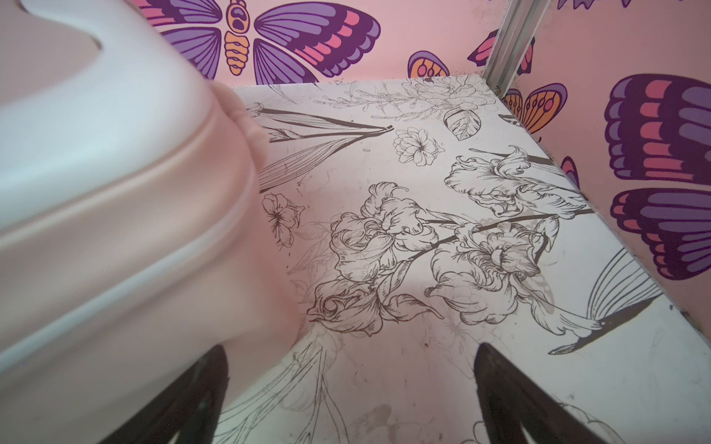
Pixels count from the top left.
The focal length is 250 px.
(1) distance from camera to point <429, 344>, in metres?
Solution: 0.164
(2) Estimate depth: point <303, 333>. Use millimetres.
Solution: 168
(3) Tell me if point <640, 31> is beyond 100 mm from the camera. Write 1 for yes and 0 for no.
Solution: 1
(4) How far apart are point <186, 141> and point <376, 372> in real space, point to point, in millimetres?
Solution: 154
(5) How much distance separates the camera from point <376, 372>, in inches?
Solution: 6.1
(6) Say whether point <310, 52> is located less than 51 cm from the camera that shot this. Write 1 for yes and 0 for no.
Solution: 1
